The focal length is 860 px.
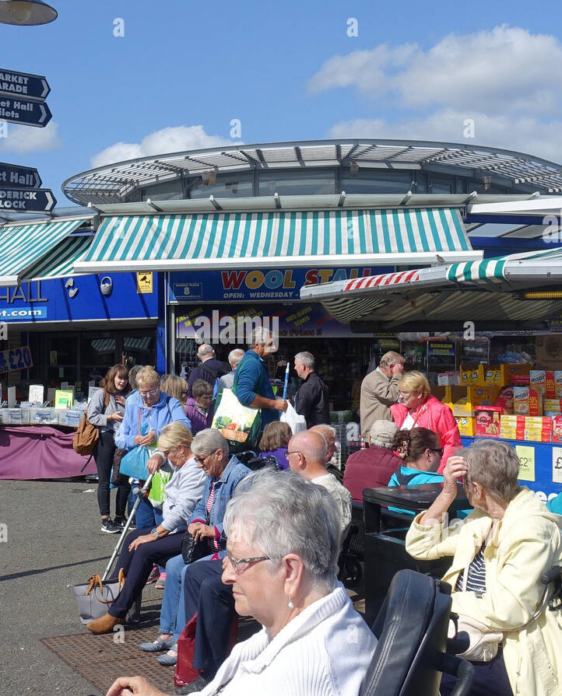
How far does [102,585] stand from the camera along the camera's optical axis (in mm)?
5803

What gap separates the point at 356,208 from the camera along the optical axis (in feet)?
44.9

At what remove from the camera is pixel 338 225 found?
13424 millimetres

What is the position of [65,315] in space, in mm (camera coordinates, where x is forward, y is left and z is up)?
(14618, 3702, 563)

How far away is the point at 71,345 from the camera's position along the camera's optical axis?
1638 cm

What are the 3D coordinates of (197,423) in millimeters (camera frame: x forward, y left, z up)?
(9176, 900, -811)

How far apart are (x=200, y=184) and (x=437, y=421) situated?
958 cm

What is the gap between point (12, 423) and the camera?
41.7 feet

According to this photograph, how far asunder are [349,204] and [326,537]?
38.0 ft

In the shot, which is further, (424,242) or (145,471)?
(424,242)

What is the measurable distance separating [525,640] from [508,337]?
8382 mm

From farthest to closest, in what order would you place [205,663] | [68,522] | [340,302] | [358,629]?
[340,302], [68,522], [205,663], [358,629]

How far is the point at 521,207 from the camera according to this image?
1267 cm

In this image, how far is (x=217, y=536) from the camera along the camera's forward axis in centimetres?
524

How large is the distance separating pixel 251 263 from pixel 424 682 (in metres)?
10.5

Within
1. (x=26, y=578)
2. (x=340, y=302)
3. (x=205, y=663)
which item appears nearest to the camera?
(x=205, y=663)

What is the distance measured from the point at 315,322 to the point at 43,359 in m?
6.11

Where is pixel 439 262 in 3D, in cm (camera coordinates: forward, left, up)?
(1243, -226, 122)

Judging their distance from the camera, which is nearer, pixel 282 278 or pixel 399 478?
pixel 399 478

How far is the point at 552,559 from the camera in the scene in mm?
3323

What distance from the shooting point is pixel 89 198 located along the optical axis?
57.0ft

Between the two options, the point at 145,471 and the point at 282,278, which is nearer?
the point at 145,471

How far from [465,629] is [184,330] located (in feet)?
35.8
